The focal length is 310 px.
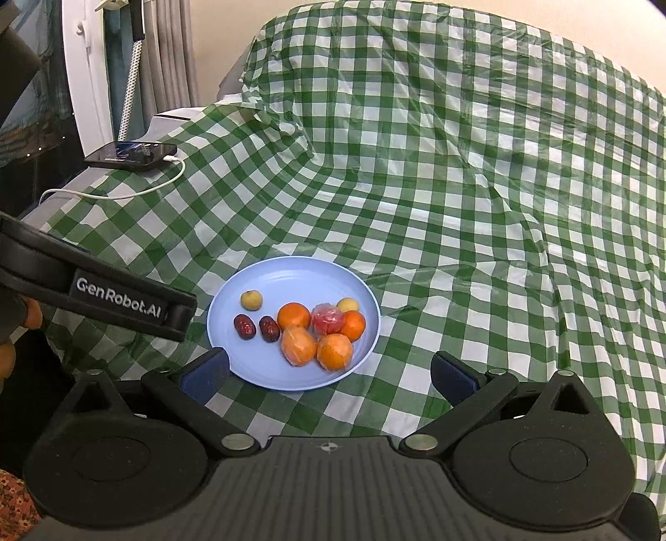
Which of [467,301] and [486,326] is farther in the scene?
[467,301]

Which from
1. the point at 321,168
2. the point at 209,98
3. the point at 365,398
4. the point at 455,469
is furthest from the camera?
the point at 209,98

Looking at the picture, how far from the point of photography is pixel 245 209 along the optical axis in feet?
1.62

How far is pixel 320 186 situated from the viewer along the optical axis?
0.62m

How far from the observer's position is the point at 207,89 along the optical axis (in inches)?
35.58

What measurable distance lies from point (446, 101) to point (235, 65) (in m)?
0.56

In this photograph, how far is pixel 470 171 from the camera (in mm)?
567

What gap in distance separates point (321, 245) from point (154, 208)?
0.26 m

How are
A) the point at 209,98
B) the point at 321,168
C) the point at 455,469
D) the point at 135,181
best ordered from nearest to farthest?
the point at 455,469 → the point at 135,181 → the point at 321,168 → the point at 209,98

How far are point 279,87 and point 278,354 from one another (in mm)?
610

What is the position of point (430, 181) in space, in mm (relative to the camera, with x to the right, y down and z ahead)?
(201, -195, 588)

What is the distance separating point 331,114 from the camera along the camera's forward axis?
23.86 inches

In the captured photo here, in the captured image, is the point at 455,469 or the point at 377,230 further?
the point at 377,230

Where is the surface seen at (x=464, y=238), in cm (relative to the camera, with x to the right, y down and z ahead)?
(23.3, -6.9, 50.8)

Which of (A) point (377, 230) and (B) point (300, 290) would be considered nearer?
(B) point (300, 290)

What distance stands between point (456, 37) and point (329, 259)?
54.7cm

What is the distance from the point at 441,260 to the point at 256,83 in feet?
1.90

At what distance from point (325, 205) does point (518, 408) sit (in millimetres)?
530

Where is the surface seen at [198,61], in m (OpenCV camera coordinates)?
(-0.469, -0.768, 0.834)

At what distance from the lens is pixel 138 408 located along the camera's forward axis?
75 millimetres

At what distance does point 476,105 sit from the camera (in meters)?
0.52

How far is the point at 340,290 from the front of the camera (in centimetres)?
40.5

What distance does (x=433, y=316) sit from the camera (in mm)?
384
